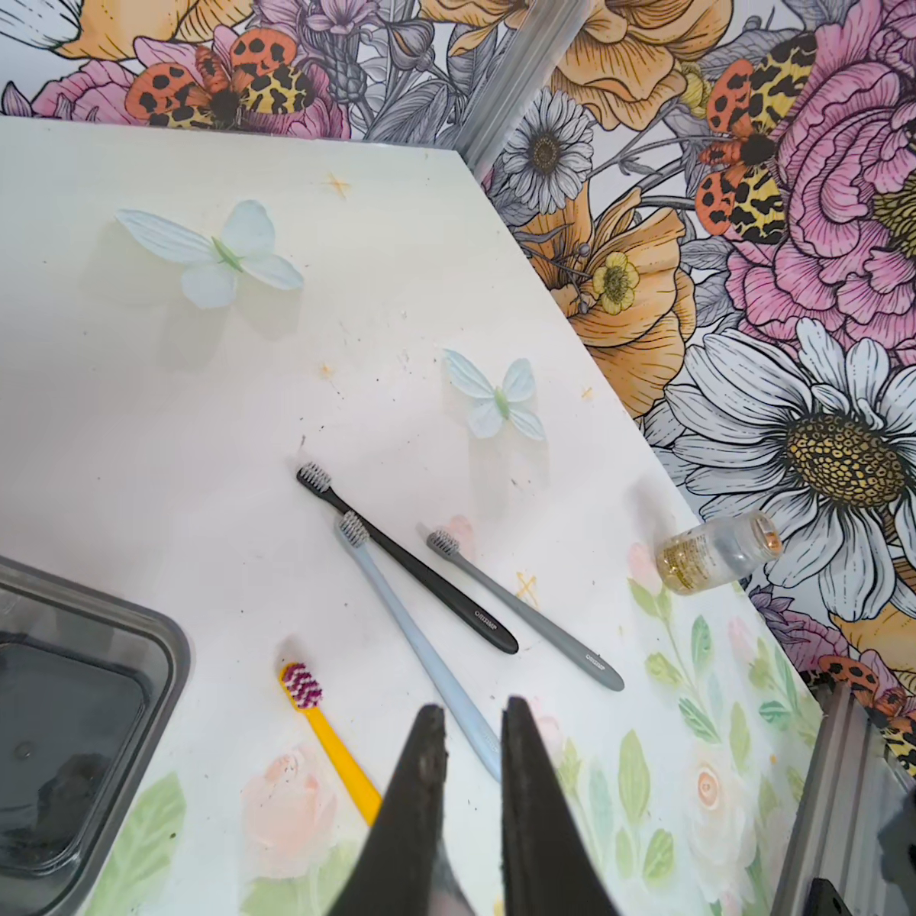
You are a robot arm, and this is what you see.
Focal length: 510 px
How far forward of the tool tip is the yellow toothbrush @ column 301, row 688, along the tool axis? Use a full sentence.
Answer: The forward distance from the fingertips along the gripper's axis to the yellow toothbrush @ column 301, row 688 is 12.0 centimeters.
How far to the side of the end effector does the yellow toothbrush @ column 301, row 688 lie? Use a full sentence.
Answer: The horizontal offset in the image from the tool tip to the yellow toothbrush @ column 301, row 688 is 8.9 centimeters to the left.
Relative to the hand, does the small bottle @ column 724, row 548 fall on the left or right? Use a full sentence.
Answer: In the photo, the small bottle @ column 724, row 548 is found to the right of the gripper.
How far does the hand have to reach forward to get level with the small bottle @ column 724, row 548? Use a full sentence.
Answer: Ignoring sideways offset, the small bottle @ column 724, row 548 is ahead of the fingertips along the gripper's pointing direction by 28.8 centimeters.
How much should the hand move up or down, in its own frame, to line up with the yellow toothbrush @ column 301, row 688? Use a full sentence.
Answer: The up/down offset of the yellow toothbrush @ column 301, row 688 from the tool axis, in gripper coordinates, is 13.6 centimeters down.
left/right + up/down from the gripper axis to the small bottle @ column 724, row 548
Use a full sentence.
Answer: Aligning the claw with the small bottle @ column 724, row 548 in the gripper's own frame takes 21.0 centimeters to the right and 18.3 centimeters down.
